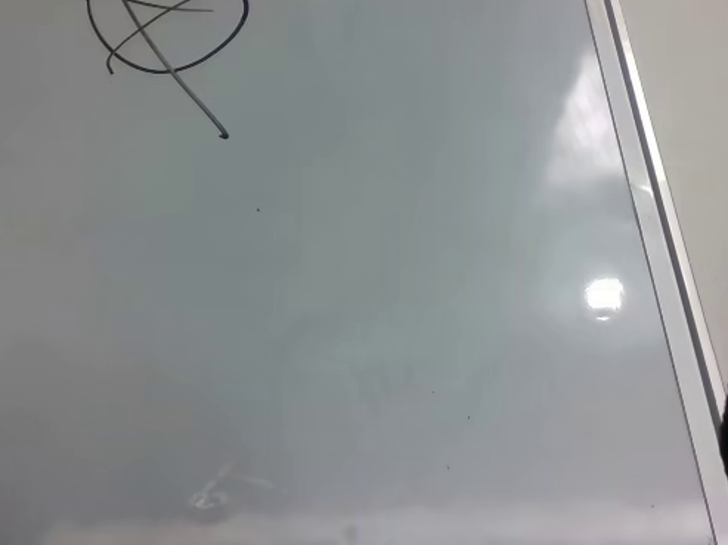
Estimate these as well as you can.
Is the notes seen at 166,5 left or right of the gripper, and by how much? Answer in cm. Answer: left by 9.4 cm
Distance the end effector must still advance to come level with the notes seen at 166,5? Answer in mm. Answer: 394 mm
